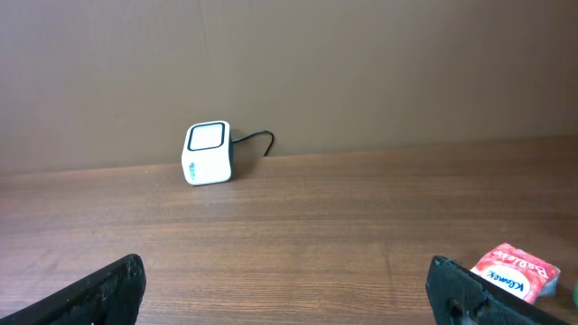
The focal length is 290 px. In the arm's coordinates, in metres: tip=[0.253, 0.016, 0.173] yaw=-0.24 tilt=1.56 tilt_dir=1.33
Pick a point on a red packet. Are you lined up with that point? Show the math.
Red packet: at (513, 273)
Spot straight below the gripper: below the image
Offset right in the image ≈ 0.188 m
Offset up in the image ≈ 0.124 m
Image right, in the arm's axes = (cos(yaw), sin(yaw)) = (cos(-0.24), sin(-0.24)) = (0.971, -0.238)
Image up, in the arm's axes = (-sin(yaw), cos(yaw)) = (0.238, 0.971)
Move = offset right · image right + offset up · image up = 0.188 · (0.971, -0.238) + 0.124 · (0.238, 0.971) = (0.212, 0.076) m
Goal = tip + move = (0.253, 0.016) + (0.212, 0.076) = (0.465, 0.092) m
Length of the move = √(0.212² + 0.076²) = 0.225 m
Lined up (within 0.02 m)? 0.225 ≥ 0.02, so no
